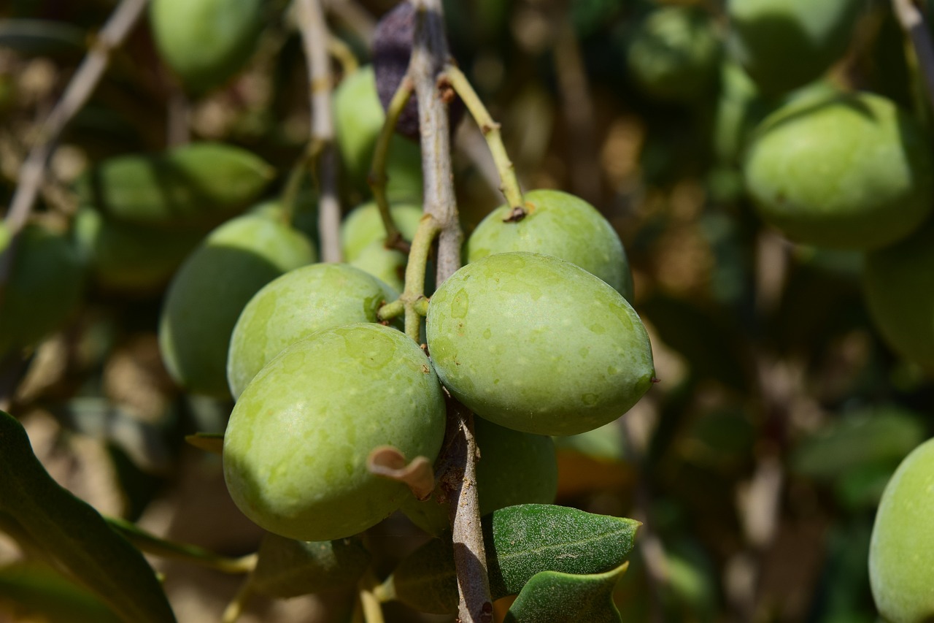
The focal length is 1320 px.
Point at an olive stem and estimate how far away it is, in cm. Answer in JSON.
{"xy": [379, 163], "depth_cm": 16.8}
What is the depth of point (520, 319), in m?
0.133
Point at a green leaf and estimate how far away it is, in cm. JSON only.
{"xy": [516, 553], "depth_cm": 14.0}
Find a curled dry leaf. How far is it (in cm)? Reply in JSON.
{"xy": [403, 469], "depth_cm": 12.3}
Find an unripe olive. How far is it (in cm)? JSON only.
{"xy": [537, 344], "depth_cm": 13.3}
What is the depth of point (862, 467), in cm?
25.0
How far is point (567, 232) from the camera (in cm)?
15.3
